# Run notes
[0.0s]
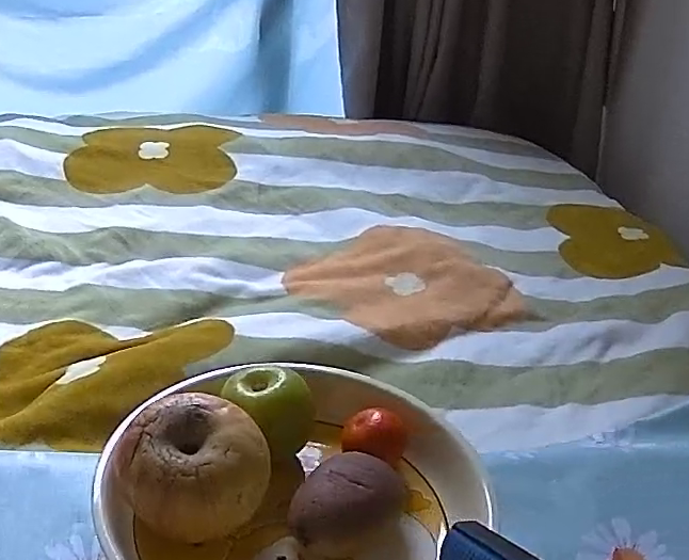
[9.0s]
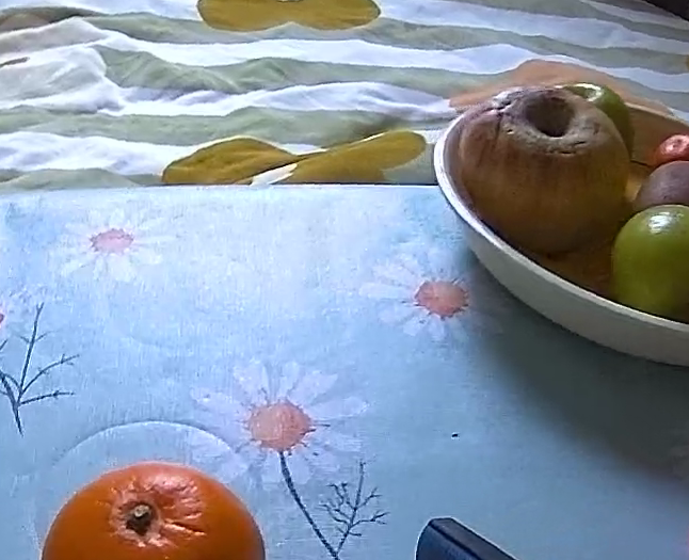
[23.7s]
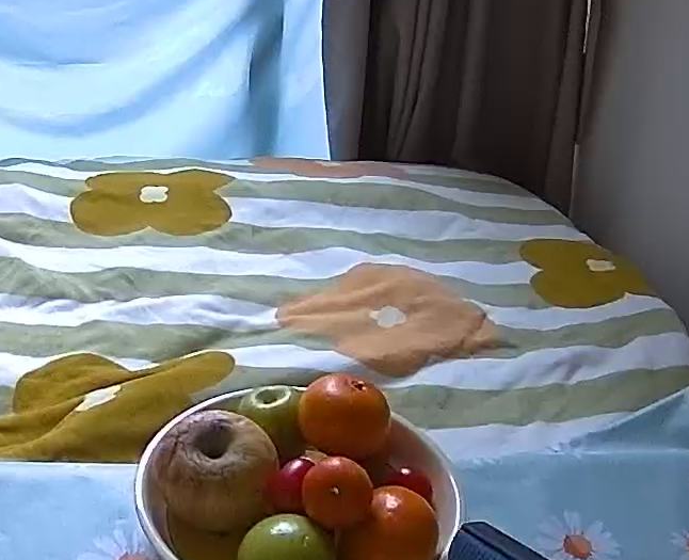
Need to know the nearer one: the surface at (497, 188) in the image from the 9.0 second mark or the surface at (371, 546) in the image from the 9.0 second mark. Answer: The surface at (371, 546) in the image from the 9.0 second mark
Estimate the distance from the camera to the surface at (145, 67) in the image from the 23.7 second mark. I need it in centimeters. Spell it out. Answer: One hundred sixty-six centimetres
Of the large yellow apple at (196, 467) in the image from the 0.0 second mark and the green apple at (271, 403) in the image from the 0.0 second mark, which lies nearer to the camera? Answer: The large yellow apple
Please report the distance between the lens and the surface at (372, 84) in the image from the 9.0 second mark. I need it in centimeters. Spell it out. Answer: Ninety-three centimetres
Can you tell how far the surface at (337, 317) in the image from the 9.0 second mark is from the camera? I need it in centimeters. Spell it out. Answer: Thirty-one centimetres
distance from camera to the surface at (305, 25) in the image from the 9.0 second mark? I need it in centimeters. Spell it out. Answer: One hundred seven centimetres
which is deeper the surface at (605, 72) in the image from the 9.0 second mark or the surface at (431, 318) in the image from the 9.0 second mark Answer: The surface at (605, 72) in the image from the 9.0 second mark
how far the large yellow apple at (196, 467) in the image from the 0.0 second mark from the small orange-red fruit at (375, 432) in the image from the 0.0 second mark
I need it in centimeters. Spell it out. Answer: Eleven centimetres
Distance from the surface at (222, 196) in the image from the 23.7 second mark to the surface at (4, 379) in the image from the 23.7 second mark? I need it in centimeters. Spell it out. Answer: Fifty-five centimetres
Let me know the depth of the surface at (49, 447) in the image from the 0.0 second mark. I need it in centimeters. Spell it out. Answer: Sixty-six centimetres
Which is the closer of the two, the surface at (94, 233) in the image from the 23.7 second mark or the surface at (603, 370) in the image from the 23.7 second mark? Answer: The surface at (603, 370) in the image from the 23.7 second mark
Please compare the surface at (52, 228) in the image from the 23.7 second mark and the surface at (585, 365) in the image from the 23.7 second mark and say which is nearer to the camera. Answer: The surface at (585, 365) in the image from the 23.7 second mark
